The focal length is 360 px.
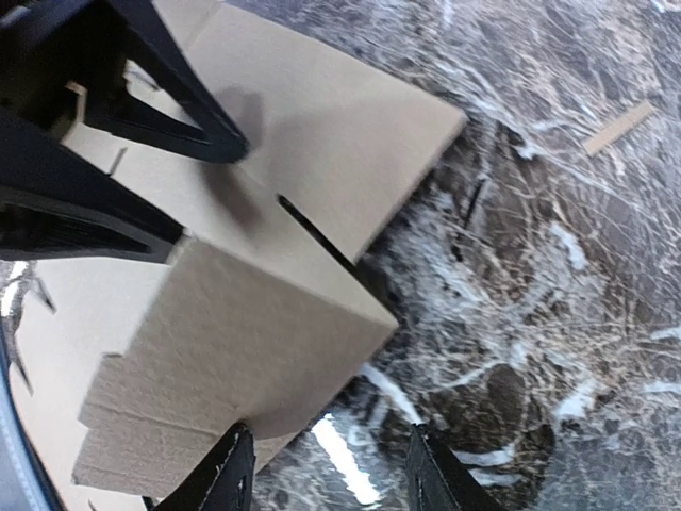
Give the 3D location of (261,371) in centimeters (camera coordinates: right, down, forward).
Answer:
(-1.8, 2.9, 8.8)

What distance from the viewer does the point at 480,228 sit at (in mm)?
102

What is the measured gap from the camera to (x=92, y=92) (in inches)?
4.50

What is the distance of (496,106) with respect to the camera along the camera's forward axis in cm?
10.1

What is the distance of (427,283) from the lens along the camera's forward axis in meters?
0.107

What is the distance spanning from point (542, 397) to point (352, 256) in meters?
0.074

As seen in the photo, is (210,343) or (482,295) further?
(482,295)

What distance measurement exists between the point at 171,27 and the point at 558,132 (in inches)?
8.24

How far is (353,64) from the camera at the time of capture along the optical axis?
0.122m

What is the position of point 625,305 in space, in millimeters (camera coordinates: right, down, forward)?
(85, 14, 81)

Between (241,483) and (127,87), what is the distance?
15.5cm

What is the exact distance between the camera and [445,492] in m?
0.060

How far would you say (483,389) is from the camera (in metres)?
0.097

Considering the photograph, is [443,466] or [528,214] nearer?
[443,466]

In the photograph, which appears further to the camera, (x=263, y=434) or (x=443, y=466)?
(x=263, y=434)

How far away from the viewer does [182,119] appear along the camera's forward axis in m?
0.144

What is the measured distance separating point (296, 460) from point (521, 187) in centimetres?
12.1

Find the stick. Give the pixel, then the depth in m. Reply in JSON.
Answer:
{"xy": [620, 128], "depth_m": 0.083}
